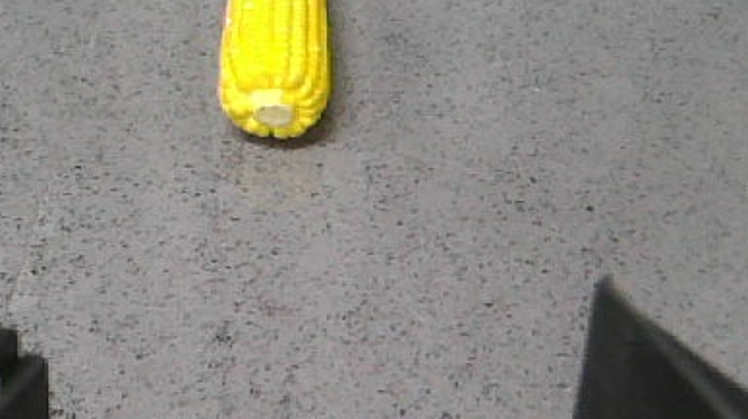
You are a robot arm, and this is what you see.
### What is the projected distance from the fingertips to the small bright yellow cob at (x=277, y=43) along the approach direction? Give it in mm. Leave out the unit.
320

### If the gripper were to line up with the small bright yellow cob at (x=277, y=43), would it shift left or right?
left

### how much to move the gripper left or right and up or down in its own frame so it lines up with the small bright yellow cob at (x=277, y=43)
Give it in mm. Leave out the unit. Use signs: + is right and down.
[-11, 44]

